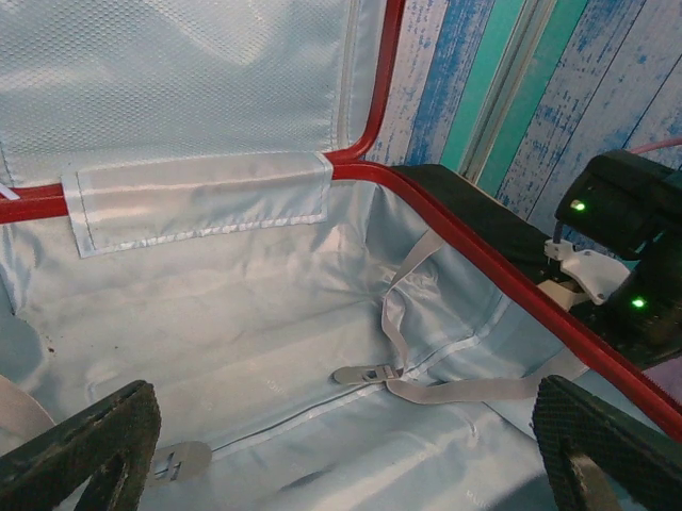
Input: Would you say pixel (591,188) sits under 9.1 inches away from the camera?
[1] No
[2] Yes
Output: [1] No
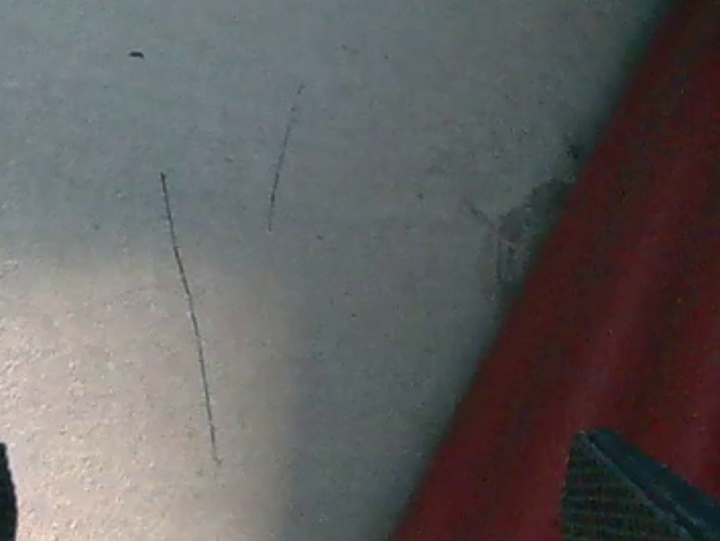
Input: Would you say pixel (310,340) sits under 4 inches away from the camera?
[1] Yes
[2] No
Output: [2] No
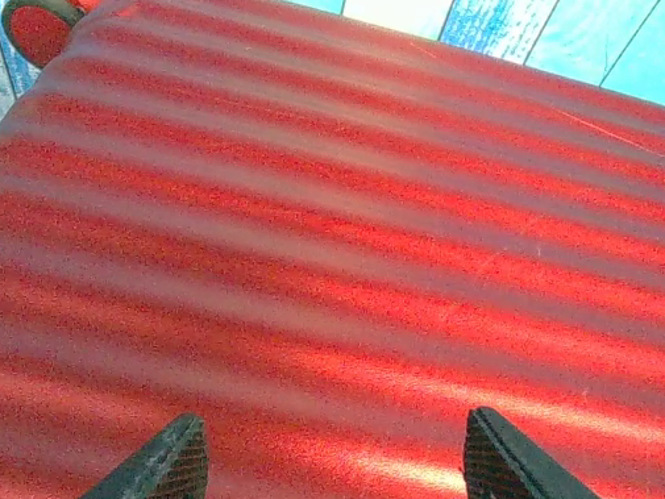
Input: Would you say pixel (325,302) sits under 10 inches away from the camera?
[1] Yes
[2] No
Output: [1] Yes
